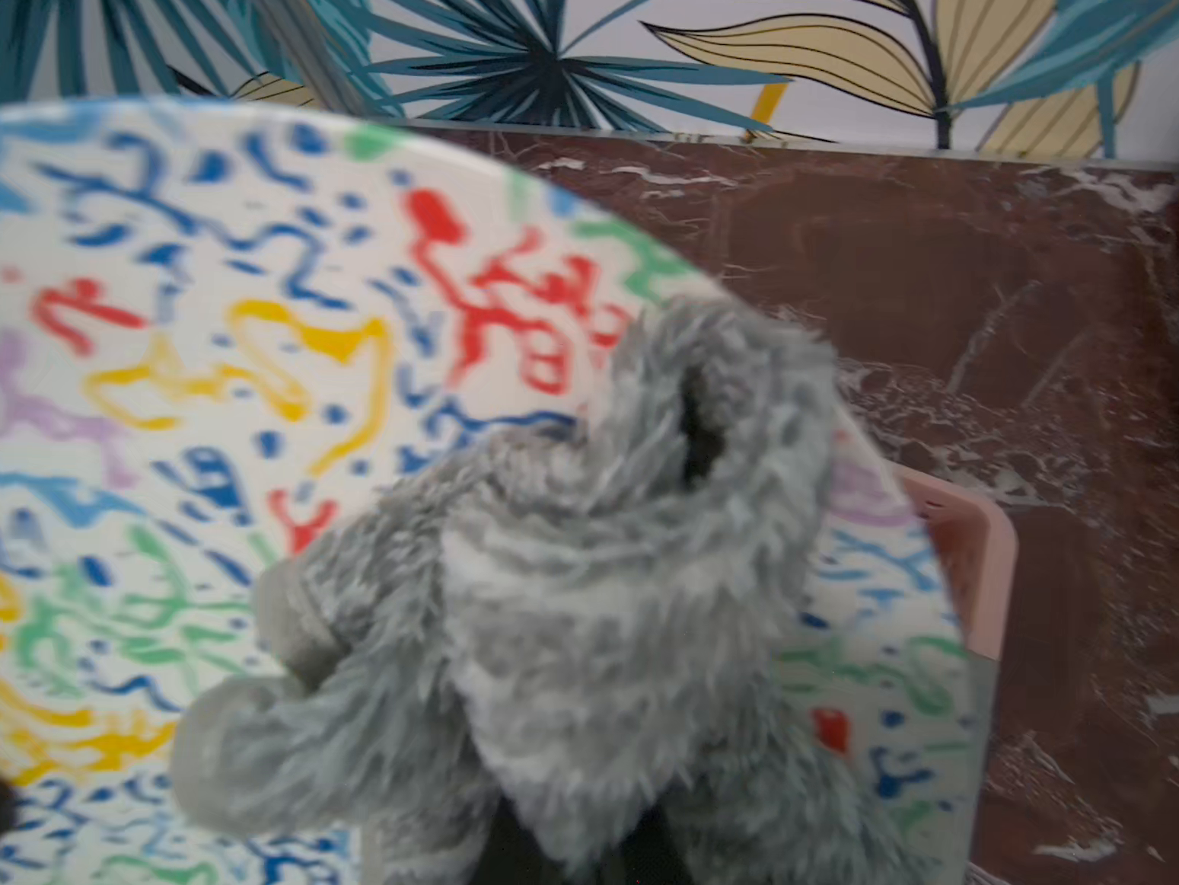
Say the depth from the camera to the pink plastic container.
The pink plastic container sits about 23.1 cm away.
